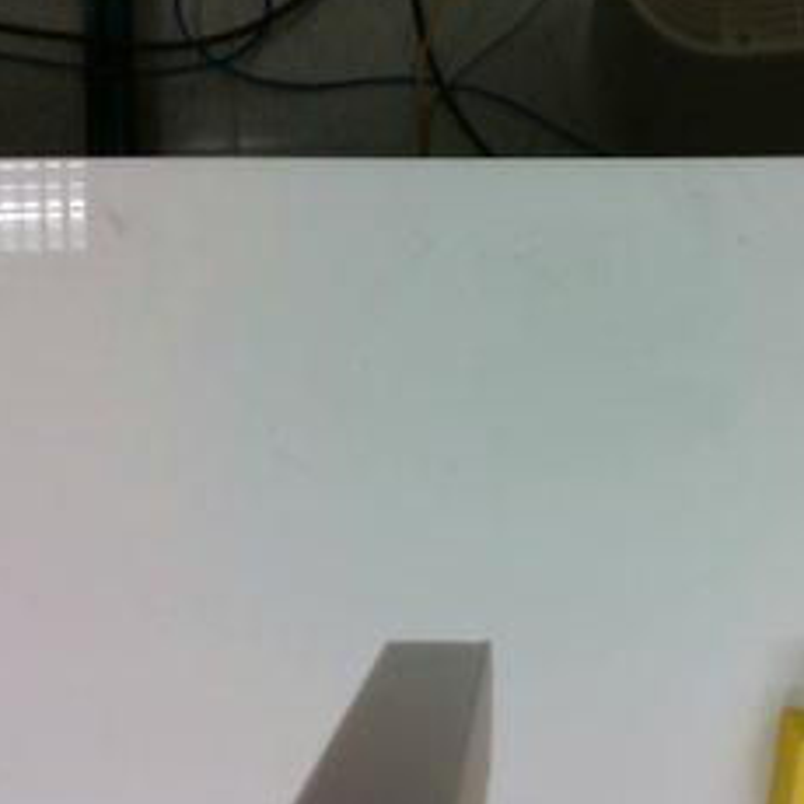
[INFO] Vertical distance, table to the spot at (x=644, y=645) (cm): 0.0
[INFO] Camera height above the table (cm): 39.4
